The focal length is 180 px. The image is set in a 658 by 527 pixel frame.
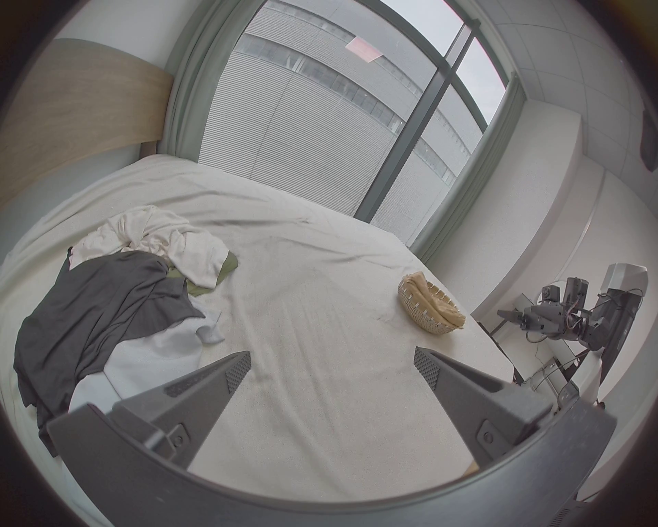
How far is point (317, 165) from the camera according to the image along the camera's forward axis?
1.199m

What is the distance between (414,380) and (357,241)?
694 millimetres

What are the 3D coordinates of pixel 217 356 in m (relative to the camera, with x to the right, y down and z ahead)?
(-0.168, 0.140, 0.222)

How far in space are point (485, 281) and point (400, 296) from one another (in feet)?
5.316

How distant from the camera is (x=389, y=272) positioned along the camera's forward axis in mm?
780

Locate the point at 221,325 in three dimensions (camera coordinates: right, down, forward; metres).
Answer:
(-0.182, 0.105, 0.264)

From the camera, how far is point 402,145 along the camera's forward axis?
47.25 inches

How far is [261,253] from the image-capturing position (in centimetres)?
46.5

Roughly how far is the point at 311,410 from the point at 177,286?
11.30 inches

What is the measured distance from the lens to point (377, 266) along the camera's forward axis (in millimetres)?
772

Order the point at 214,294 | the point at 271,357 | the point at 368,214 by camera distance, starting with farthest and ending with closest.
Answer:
the point at 368,214 > the point at 214,294 > the point at 271,357

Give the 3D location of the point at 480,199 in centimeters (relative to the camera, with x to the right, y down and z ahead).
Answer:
(168.4, -70.2, 151.4)

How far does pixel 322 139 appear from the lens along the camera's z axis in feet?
3.593

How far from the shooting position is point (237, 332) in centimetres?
27.1

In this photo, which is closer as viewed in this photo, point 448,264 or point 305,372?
point 305,372

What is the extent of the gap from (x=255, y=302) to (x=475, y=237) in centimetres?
215.4

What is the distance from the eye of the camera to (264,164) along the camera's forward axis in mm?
1066

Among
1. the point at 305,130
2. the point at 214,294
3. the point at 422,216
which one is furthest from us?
the point at 422,216

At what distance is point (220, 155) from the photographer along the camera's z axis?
932 millimetres

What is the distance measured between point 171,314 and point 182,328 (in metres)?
0.031

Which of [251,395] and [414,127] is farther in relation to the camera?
[414,127]

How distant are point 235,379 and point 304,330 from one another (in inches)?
10.95

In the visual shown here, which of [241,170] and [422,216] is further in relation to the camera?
[422,216]
